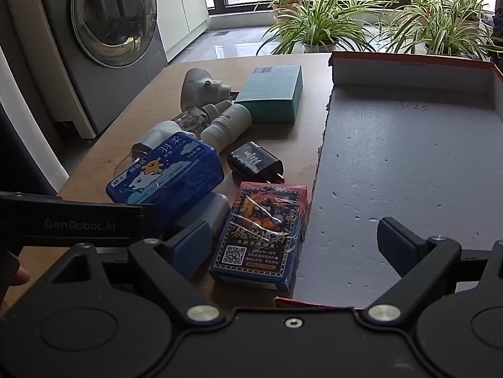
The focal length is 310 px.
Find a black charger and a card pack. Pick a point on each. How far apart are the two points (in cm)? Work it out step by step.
Black charger: at (255, 163), depth ≈ 28.4 cm
Card pack: at (263, 236), depth ≈ 22.4 cm
Gap across the image ≈ 5.3 cm
Depth gap = 28.4 - 22.4 = 6.0 cm
Total distance = sqrt(gap across the image^2 + depth gap^2) = sqrt(5.3^2 + 6.0^2) = 8.0 cm
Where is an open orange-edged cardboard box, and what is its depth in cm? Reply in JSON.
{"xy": [429, 157], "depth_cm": 29.4}
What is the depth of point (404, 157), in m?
0.300
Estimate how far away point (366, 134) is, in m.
0.335
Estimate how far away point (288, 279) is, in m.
0.199
